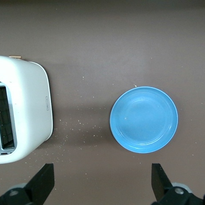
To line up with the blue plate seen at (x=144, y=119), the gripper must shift right.
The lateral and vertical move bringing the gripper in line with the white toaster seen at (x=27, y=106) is 168 millimeters to the left and 41 millimeters up.
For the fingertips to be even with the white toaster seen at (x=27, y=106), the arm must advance 177 millimeters.
